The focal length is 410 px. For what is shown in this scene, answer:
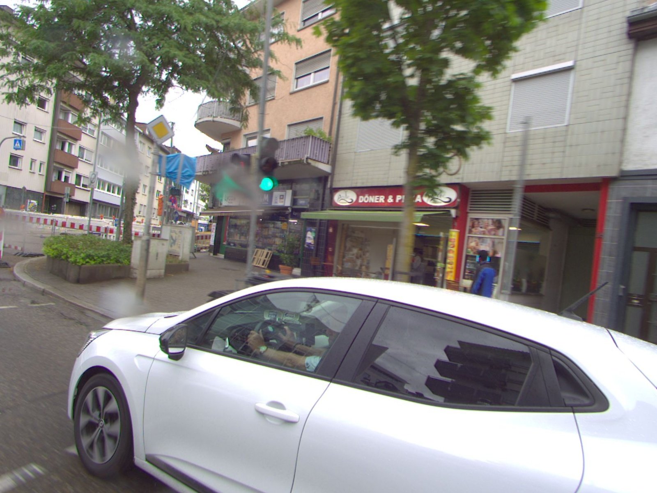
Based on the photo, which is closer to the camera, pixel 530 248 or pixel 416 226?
pixel 416 226

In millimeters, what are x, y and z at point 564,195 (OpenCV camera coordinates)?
(6236, -1289, 10705)

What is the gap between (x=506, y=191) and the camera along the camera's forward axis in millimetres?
11673

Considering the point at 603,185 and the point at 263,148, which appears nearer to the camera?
the point at 263,148

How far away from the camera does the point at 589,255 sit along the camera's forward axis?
45.1 ft

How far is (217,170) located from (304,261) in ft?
22.5

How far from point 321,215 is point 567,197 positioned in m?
7.32

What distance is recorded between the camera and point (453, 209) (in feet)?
39.9

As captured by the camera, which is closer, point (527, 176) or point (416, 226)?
point (527, 176)

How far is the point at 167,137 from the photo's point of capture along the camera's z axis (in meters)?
7.80

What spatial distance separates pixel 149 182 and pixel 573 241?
209ft

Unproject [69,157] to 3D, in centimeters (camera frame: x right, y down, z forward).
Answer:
(-2678, -885, 4228)

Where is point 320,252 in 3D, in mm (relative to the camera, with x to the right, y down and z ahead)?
(-327, 220, 16268)

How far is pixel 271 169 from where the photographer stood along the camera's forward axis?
21.0 feet

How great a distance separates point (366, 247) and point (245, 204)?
283 inches

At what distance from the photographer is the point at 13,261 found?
1174cm

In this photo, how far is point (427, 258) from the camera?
61.7 feet

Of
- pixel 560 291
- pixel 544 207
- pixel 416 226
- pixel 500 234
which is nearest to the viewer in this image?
pixel 416 226

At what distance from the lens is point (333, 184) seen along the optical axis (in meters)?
15.7

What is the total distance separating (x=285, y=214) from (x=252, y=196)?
493 inches

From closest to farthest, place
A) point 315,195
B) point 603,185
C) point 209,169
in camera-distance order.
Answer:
1. point 603,185
2. point 315,195
3. point 209,169

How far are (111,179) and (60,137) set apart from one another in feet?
34.3

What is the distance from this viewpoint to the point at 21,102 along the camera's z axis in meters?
13.3
